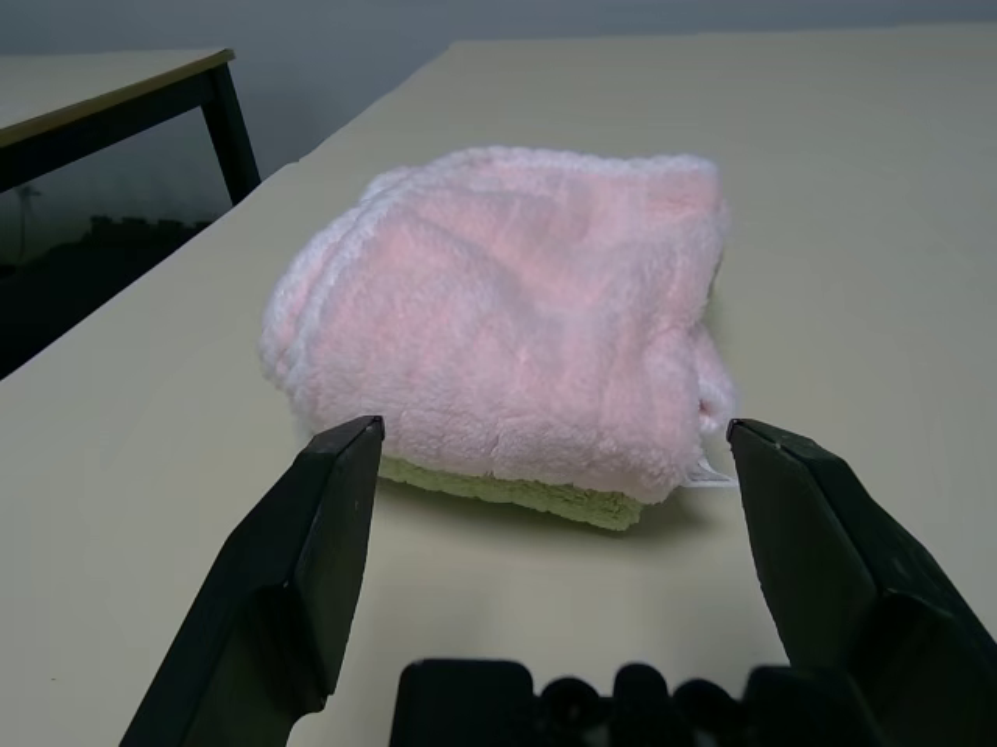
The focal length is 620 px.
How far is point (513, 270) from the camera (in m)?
0.20
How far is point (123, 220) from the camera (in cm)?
199.5
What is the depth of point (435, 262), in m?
0.18
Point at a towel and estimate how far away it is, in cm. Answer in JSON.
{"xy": [514, 312], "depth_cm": 17.4}
